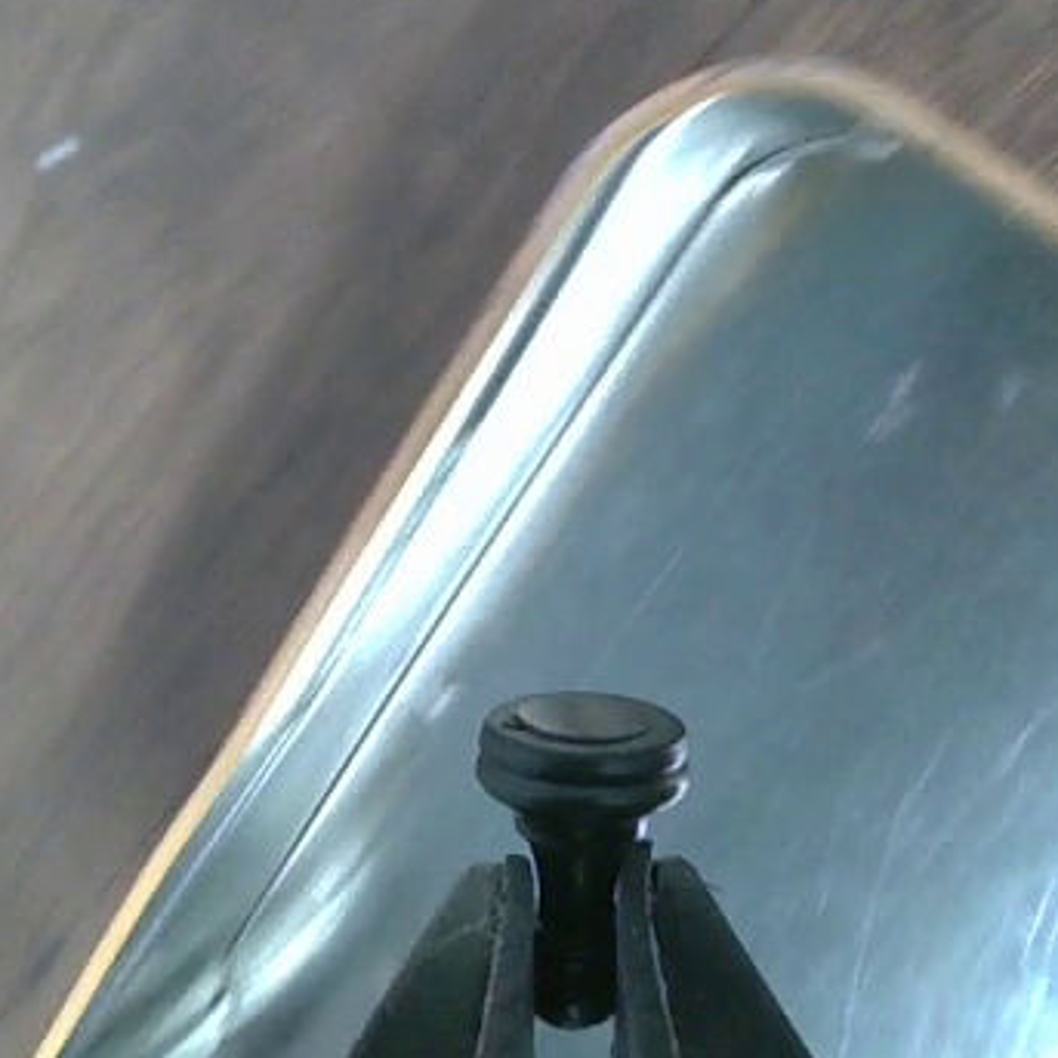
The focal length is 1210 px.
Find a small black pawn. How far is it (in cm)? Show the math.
Position in the image: (581, 760)
Endpoints: (581, 695), (581, 1025)
Size in pixels = 1025 - 695 = 330 px
Real size ~ 2.5 cm
Distance = focal length * real size / size in pixels = 1210 * 2.5 / 330 = 9.2 cm
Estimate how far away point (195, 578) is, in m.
0.20
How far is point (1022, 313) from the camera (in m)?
0.15
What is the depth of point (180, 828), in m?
0.21
